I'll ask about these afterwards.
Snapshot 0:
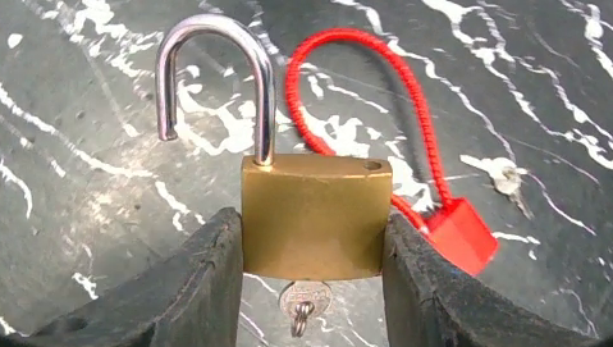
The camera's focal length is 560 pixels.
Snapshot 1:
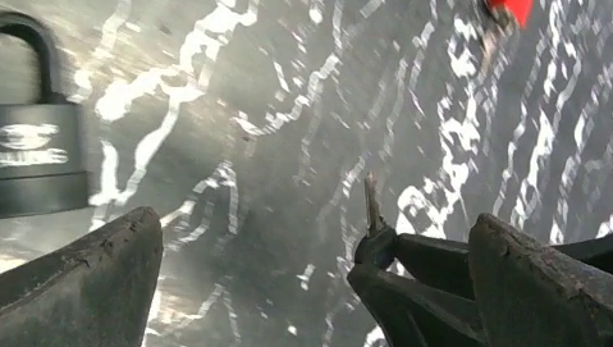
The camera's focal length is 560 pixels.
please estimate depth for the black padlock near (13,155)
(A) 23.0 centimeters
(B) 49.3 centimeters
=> (A)
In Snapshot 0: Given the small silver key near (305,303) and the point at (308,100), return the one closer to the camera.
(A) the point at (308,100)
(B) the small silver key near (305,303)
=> (B)
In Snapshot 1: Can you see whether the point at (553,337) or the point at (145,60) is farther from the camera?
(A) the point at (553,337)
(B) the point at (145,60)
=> (B)
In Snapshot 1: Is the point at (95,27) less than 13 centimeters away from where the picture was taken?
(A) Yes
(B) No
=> (B)
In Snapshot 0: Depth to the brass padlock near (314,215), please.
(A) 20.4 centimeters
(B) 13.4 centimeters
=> (B)
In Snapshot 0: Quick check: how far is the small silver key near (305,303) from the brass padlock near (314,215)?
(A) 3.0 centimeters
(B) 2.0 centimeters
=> (A)
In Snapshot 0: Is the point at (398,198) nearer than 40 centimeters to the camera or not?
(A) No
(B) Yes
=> (B)
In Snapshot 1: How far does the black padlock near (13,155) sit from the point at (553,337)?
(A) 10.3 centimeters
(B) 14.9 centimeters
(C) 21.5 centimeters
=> (C)
